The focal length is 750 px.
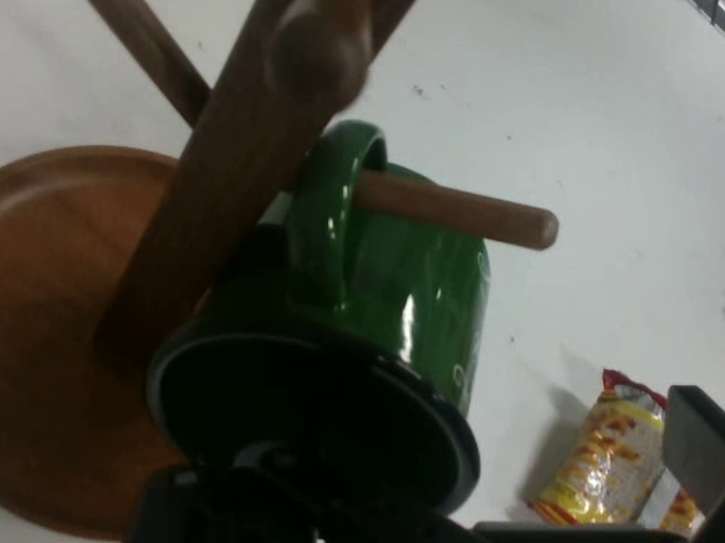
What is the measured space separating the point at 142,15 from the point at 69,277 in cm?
14.6

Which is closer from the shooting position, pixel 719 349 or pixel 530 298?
pixel 530 298

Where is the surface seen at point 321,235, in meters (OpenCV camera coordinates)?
(-0.009, -0.008, 0.161)

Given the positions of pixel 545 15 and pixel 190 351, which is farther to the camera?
pixel 545 15

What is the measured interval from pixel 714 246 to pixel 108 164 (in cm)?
38.5

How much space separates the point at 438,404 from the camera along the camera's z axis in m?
0.176

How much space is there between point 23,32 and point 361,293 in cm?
22.9

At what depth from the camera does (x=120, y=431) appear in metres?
0.260

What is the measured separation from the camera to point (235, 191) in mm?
172

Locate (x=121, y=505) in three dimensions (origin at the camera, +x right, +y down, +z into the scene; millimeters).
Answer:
(-80, 77, 252)

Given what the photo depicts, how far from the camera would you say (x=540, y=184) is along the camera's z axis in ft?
1.443

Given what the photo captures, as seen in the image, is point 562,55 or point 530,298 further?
point 562,55

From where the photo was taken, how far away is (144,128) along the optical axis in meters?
0.329

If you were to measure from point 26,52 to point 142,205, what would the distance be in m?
0.084

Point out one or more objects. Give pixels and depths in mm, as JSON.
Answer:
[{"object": "low peg", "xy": [468, 210], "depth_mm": 161}]

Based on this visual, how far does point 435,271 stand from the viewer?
19.3 centimetres

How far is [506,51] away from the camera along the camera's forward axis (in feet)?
1.574

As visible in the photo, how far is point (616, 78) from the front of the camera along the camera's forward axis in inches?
20.70
